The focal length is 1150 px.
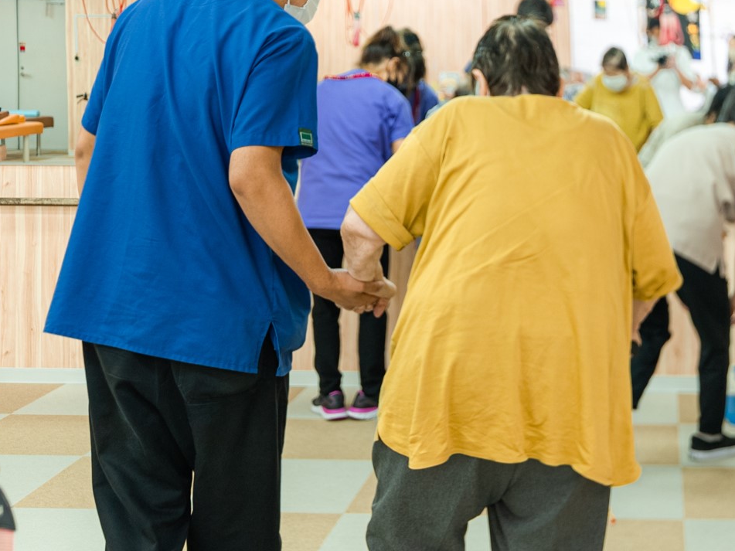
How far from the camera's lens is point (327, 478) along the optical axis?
3.89 metres

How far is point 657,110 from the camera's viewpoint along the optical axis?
5.05 m

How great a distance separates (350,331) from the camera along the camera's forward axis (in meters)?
5.30

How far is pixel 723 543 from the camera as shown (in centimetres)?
327

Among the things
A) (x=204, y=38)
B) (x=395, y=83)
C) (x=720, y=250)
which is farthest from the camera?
(x=395, y=83)

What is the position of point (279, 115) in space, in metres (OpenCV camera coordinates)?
(-0.13, -0.24, 1.71)

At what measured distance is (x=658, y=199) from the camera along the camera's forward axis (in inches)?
152

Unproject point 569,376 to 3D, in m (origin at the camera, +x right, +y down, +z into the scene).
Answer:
(0.32, 0.16, 1.81)

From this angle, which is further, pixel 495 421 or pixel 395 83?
pixel 395 83

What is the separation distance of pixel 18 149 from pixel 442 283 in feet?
12.9

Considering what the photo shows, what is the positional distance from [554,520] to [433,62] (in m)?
3.59

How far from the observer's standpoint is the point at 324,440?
14.5ft

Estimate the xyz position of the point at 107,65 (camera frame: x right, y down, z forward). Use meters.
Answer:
(-0.42, -0.34, 1.86)

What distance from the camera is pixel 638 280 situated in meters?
1.96

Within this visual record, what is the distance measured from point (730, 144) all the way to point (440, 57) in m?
1.71

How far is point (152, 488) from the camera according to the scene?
71.4 inches

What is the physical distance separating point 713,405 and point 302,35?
2810 mm

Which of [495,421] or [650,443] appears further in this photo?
[650,443]

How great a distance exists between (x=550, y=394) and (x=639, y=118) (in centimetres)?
349

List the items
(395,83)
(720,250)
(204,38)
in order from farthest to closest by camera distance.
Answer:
(395,83)
(720,250)
(204,38)

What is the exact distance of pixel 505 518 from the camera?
192 cm

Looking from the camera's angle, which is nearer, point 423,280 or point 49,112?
point 423,280

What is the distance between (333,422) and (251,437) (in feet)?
9.64
